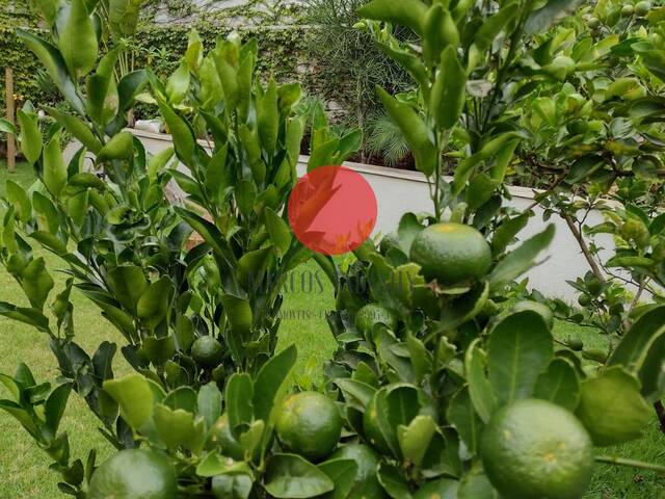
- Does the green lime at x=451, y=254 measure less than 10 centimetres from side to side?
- yes
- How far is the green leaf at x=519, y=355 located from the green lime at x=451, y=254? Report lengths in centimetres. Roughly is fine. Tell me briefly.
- roughly 9 centimetres
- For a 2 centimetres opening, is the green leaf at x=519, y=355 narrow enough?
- no
